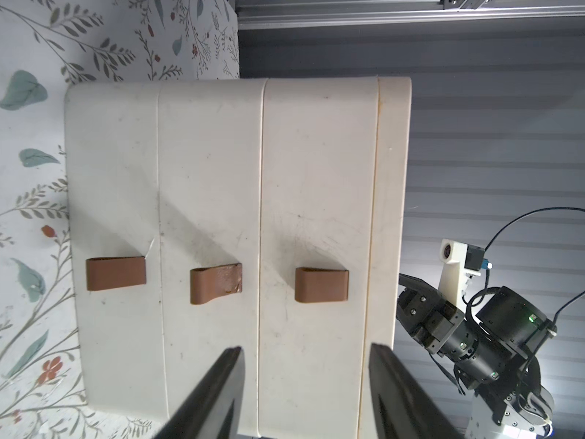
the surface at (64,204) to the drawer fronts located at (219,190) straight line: 124 millimetres
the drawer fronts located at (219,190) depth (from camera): 174 millimetres
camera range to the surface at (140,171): 183 millimetres
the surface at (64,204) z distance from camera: 194 millimetres
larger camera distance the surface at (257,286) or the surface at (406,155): the surface at (257,286)
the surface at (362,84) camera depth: 152 millimetres
